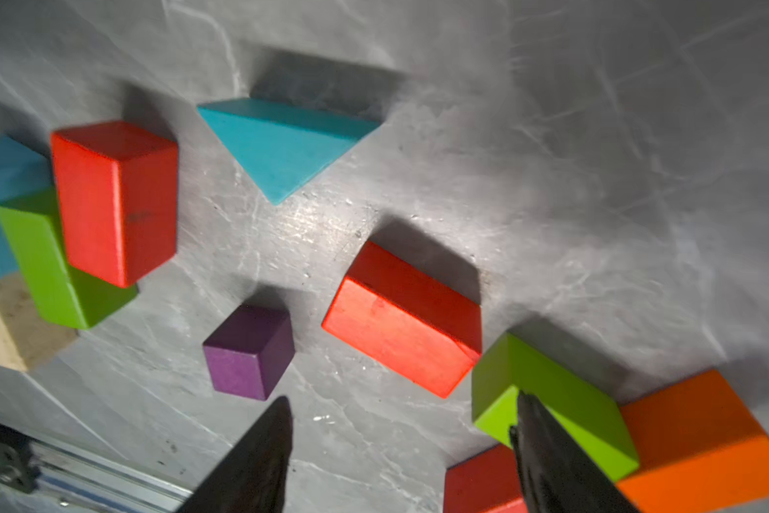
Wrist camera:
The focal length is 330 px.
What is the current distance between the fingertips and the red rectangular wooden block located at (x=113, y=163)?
About 136 millimeters straight-line.
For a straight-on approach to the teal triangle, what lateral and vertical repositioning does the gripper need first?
Jog 36 millimeters to the left and 63 millimeters up.
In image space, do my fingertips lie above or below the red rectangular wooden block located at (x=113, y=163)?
The fingertips appear below the red rectangular wooden block located at (x=113, y=163) in the image.
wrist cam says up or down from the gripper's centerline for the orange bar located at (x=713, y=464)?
Direction: down.
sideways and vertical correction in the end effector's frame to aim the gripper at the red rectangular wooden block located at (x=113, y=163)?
In the gripper's own frame, pointing the fingers straight at the red rectangular wooden block located at (x=113, y=163) calls for a shift of 109 millimeters to the left and 52 millimeters up.
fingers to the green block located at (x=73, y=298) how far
About 174 millimeters straight-line.
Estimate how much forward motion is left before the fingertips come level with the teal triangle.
I'd say 47 millimeters.
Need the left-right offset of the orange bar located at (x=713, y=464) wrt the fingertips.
122 millimeters to the right or so.
